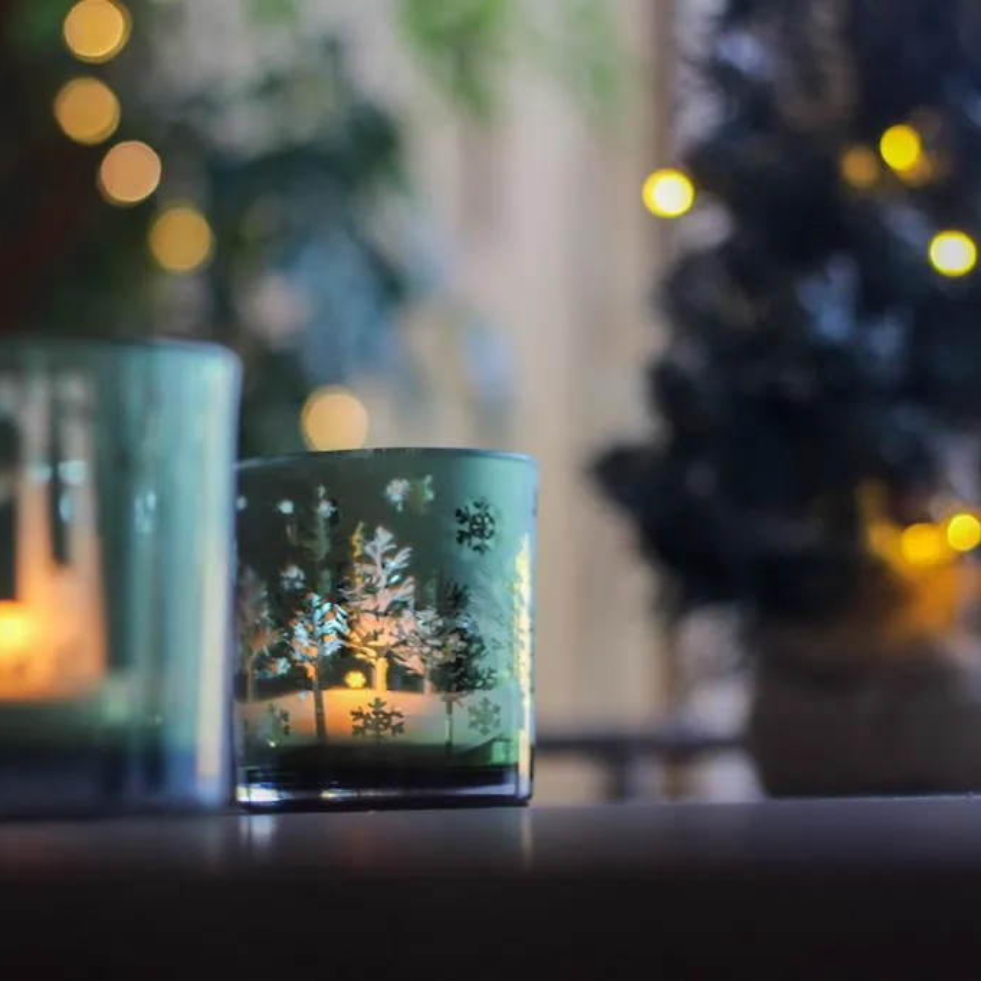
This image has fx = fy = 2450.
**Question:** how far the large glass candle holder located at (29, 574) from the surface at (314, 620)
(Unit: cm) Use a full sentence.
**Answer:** The segment joining the large glass candle holder located at (29, 574) and the surface at (314, 620) has a length of 8.9 centimetres.

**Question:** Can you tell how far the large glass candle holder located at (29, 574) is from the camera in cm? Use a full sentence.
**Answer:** The large glass candle holder located at (29, 574) has a depth from the camera of 51.9 centimetres.

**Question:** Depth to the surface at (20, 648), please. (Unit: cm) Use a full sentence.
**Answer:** From the lens, the surface at (20, 648) is about 51.7 centimetres away.

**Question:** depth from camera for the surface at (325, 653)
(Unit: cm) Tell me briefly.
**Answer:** The depth at the surface at (325, 653) is 45.6 centimetres.

